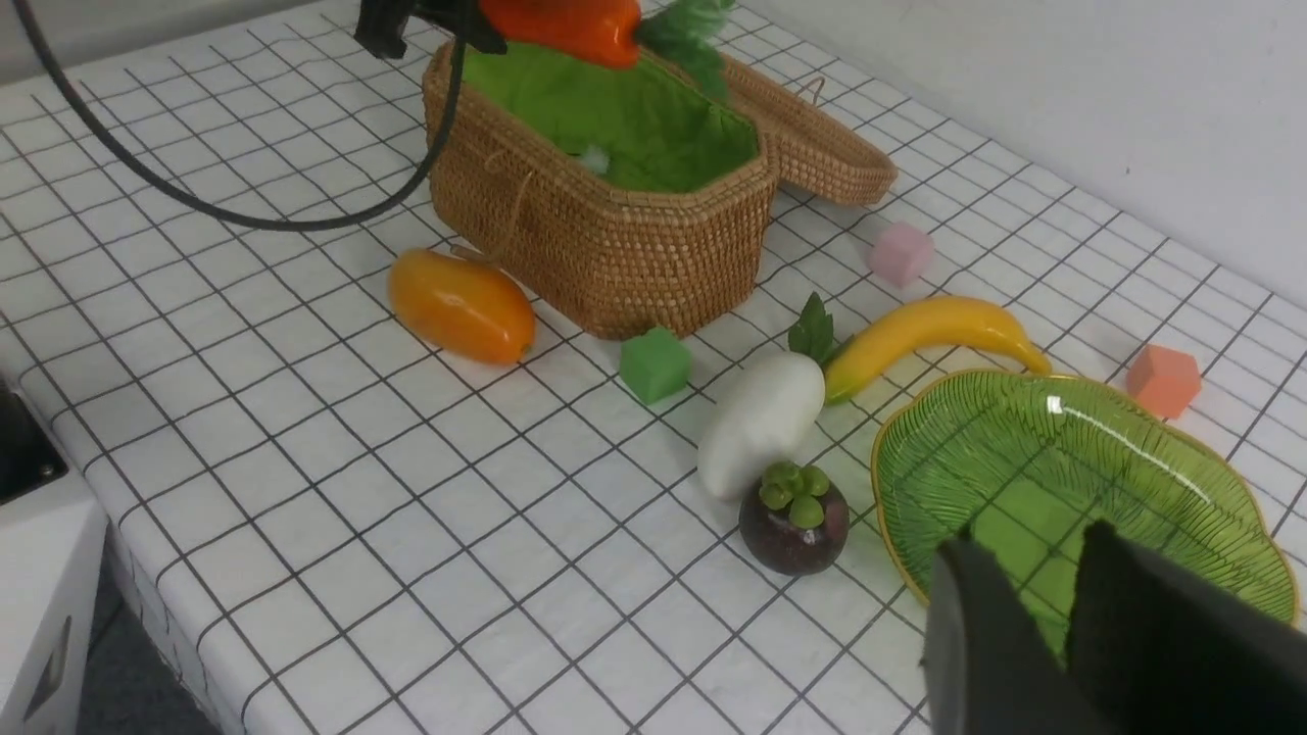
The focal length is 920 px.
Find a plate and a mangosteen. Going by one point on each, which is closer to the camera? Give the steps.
Plate: pixel (1023, 455), depth ~ 65.0 cm
Mangosteen: pixel (796, 506), depth ~ 52.5 cm
Compare the depths: 52.5 < 65.0
Closer: mangosteen
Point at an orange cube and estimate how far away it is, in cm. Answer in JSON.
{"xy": [1164, 379], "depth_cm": 66.8}
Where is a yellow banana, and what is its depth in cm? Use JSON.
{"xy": [946, 320], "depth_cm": 69.8}
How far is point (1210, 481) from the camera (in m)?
0.61
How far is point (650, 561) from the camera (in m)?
0.56
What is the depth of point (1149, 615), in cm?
10.6
